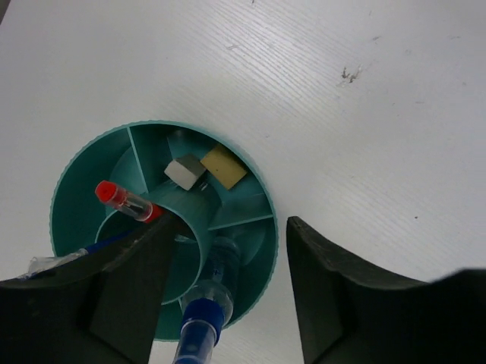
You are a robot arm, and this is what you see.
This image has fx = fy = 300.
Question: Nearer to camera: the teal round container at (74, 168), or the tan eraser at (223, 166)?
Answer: the teal round container

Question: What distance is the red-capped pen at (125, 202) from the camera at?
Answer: around 12.6 centimetres

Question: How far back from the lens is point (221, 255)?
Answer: around 22.1 centimetres

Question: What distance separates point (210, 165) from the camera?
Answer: around 22.8 centimetres

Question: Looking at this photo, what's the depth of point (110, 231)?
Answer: around 16.8 centimetres

